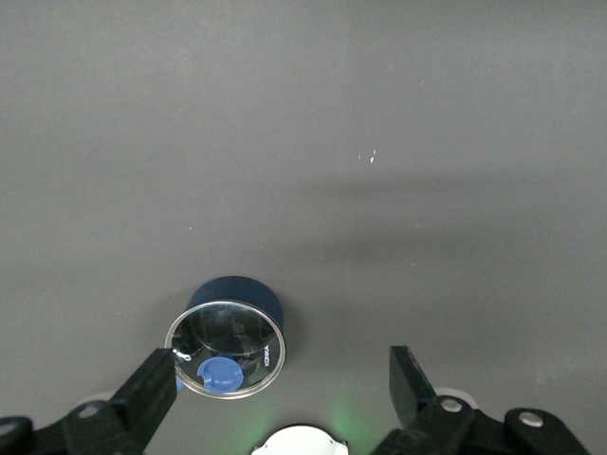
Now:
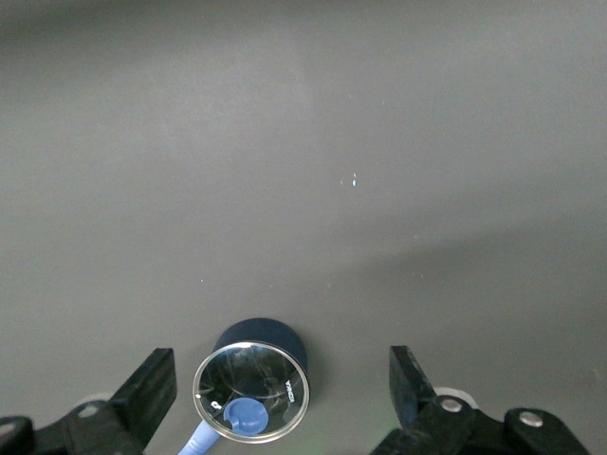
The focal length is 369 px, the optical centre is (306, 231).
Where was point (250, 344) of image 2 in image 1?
[233, 304]
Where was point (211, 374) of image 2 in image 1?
[184, 325]
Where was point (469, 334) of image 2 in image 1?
[442, 325]
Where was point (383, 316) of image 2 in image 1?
[367, 295]
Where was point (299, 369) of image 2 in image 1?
[279, 334]
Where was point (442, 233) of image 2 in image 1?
[443, 227]
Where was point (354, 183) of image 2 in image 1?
[372, 160]
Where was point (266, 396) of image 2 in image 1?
[239, 354]
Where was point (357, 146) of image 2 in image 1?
[384, 122]
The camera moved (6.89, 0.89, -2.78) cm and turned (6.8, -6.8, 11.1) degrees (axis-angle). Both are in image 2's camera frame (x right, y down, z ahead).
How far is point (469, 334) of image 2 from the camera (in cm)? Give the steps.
Same point in image 1: (442, 325)
Lens distortion: small
Without the rotation = (442, 325) rotated by (-6.8, 6.8, -11.1) degrees = (522, 344)
Parallax in x = 522 − 469 = 53 px
Pixels from centre = 522 − 306 = 216 px
Depth = (focal length × move right − pixels from centre × move ahead) ÷ parallax = (369 × 6.89 − 216 × (-2.78)) ÷ 53 = (2542.41 − (-600.48)) ÷ 53 = 3142.89 ÷ 53 = 59.3 cm
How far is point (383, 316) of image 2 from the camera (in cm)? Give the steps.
Same point in image 1: (367, 295)
Lens distortion: small
Without the rotation = (367, 295) rotated by (-6.8, 6.8, -11.1) degrees = (432, 325)
Parallax in x = 432 − 383 = 49 px
Pixels from centre = 432 − 306 = 126 px
Depth = (focal length × move right − pixels from centre × move ahead) ÷ parallax = (369 × 6.89 − 126 × (-2.78)) ÷ 49 = (2542.41 − (-350.28)) ÷ 49 = 2892.69 ÷ 49 = 59.0 cm
